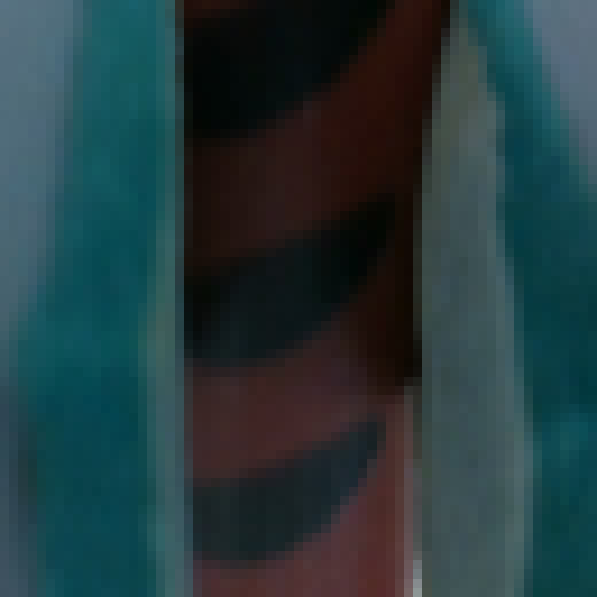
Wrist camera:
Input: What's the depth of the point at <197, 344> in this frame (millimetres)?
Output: 82 mm.
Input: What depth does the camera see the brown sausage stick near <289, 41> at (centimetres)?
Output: 7.3 cm.
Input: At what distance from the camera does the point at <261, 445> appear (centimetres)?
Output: 8.5 cm.
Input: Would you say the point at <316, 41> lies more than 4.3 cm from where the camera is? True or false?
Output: True.
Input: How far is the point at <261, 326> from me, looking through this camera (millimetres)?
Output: 81 mm.
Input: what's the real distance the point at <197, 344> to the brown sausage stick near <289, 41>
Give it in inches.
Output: 0.7 in.
